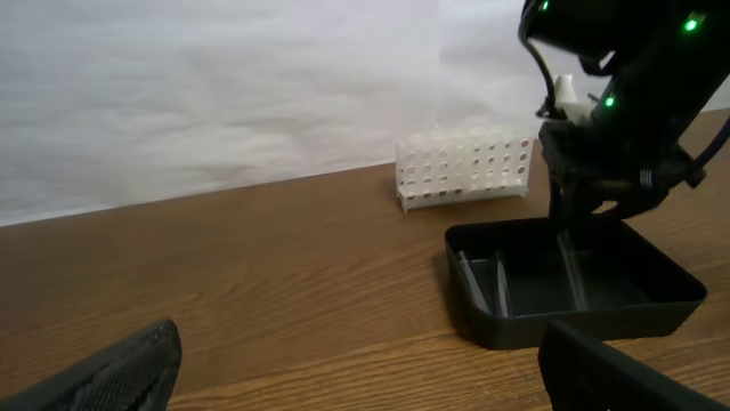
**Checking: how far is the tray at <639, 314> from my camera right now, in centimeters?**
29.2 centimeters.

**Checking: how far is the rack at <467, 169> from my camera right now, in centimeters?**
49.4 centimeters.

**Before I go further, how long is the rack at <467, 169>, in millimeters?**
186 millimeters.

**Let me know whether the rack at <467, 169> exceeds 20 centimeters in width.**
No.

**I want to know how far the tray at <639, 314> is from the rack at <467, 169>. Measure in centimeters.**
25.6 centimeters.

